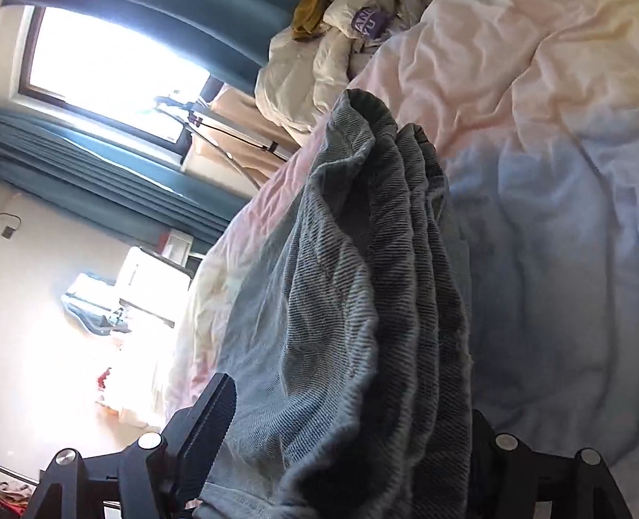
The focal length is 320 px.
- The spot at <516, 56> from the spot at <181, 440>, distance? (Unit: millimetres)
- Just about 343 millimetres.
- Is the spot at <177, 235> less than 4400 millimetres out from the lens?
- yep
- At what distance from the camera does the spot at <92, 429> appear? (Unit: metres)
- It's 1.172 metres away.
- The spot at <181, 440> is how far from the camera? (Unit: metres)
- Approximately 0.072 metres.
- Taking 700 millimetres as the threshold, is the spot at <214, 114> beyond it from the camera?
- yep
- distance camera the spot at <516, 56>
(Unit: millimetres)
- 202 millimetres, roughly.
